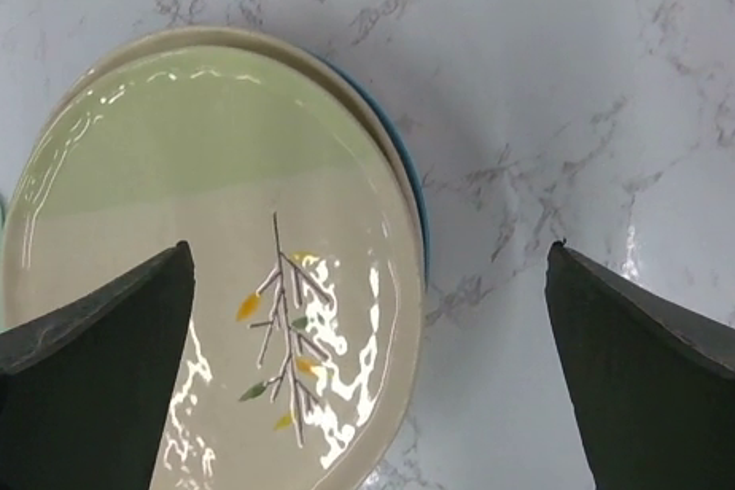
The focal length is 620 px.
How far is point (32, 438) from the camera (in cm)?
8.1
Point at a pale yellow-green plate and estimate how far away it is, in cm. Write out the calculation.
Location: (217, 150)
Endpoints: (92, 82), (358, 484)
Size in pixels = √((358 - 92)² + (484 - 82)²) = 482 px
Physical size ≈ 21.2 cm
Depth = focal length × physical size / size in pixels = 620 × 21.2 / 482 = 27.3 cm
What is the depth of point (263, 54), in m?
0.264
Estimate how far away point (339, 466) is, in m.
0.239
